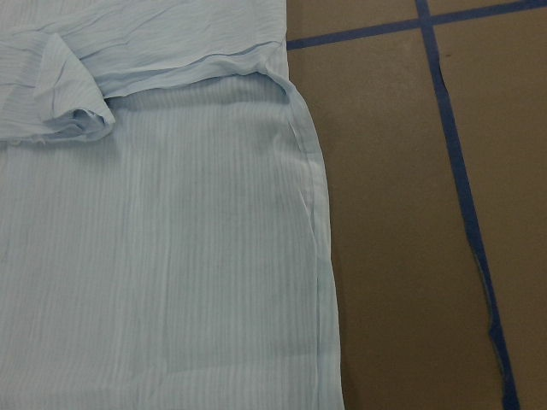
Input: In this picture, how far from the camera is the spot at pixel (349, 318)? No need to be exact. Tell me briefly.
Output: Looks like 276 mm.
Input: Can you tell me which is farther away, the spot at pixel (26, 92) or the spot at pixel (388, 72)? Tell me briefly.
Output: The farther one is the spot at pixel (26, 92).
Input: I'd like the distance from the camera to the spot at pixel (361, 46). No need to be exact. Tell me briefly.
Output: Somewhere near 343 mm.
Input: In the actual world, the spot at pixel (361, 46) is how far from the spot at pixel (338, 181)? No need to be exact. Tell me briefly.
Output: Approximately 127 mm.
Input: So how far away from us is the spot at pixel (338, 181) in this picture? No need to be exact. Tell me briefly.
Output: The spot at pixel (338, 181) sits about 308 mm away.
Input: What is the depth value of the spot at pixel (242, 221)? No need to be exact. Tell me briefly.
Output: Looks like 310 mm.
